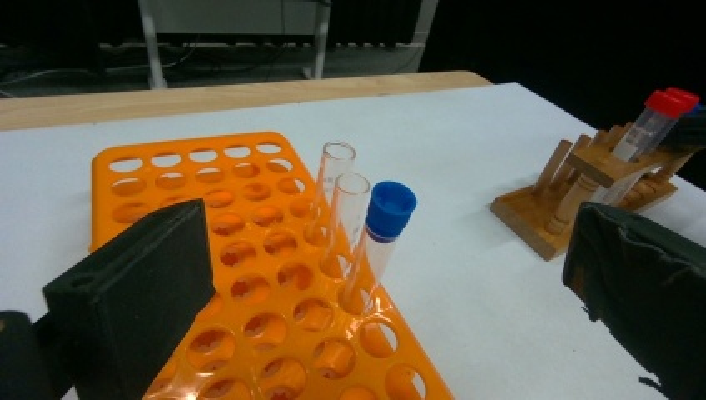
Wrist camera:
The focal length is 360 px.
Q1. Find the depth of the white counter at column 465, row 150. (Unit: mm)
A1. 404 mm.

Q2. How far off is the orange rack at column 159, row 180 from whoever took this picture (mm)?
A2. 217 mm.

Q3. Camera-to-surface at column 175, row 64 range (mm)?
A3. 1724 mm.

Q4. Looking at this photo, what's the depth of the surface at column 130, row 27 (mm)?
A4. 1736 mm.

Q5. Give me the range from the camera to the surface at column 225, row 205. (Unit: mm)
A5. 211 mm.

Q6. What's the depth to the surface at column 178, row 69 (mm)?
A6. 1712 mm.

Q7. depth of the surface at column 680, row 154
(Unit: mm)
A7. 299 mm.

